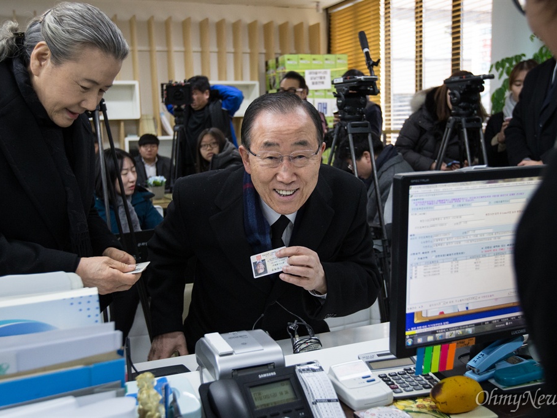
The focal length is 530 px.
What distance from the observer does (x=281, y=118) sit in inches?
53.6

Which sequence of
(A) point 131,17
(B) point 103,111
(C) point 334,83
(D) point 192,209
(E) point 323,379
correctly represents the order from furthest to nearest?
(A) point 131,17
(C) point 334,83
(B) point 103,111
(D) point 192,209
(E) point 323,379

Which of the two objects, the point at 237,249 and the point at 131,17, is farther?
the point at 131,17

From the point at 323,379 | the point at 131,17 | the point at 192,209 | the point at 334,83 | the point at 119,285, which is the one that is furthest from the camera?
the point at 131,17

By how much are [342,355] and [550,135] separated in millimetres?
2224

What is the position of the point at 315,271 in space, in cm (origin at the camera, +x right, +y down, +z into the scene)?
(9, 15, 129)

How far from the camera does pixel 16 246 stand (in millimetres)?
1267

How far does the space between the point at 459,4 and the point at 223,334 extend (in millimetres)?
5991

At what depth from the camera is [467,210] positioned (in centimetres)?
103

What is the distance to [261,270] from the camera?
1.25 m

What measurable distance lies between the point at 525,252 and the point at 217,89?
510 cm

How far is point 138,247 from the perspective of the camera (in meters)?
2.88

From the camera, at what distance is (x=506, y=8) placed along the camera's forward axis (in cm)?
541

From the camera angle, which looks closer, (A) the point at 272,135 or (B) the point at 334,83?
(A) the point at 272,135

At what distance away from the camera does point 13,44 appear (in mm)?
1390

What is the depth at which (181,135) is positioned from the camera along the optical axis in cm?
493

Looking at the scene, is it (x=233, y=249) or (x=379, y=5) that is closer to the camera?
(x=233, y=249)

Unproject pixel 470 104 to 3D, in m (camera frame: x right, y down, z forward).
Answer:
(1.19, -0.65, 3.28)

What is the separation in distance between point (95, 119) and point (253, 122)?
1278 millimetres

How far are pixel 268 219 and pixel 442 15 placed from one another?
223 inches

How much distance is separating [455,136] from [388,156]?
793mm

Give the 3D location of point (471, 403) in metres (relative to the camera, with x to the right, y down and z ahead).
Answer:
(0.36, 0.36, 0.99)

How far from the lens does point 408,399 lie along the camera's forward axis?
3.41 feet
